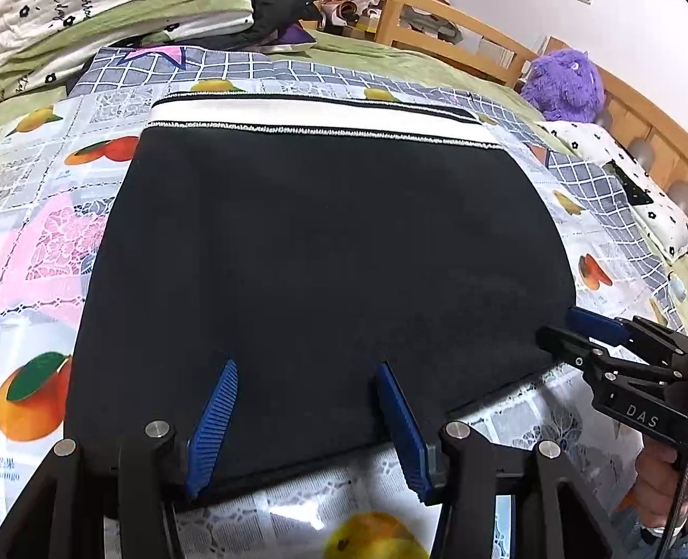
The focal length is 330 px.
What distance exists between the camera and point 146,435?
6.5cm

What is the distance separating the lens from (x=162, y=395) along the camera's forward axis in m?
0.11

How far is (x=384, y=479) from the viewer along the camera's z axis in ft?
0.42

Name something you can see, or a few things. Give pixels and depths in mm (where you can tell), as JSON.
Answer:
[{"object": "purple plush toy", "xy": [562, 84]}, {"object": "white waistband", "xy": [312, 118], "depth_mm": 235}, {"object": "black pants", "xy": [322, 260], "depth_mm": 172}]

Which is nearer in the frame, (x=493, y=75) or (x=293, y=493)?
(x=293, y=493)

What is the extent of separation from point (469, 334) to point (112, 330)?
0.18 metres

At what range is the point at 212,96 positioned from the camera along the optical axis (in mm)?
224

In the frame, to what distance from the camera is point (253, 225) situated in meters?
0.17

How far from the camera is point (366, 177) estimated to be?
21.3 centimetres

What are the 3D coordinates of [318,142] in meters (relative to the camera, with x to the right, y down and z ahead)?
(-0.017, -0.099, 0.223)

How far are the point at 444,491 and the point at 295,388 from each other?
82mm

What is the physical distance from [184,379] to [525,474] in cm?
12.6

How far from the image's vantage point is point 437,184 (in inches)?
8.85

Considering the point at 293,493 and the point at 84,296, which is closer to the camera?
the point at 293,493

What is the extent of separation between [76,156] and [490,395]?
1.262 feet

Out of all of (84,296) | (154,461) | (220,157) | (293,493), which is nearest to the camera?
(154,461)

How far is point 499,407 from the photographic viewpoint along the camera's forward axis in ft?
0.55

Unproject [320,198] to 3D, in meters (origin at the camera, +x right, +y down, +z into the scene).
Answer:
(-0.013, -0.049, 0.194)
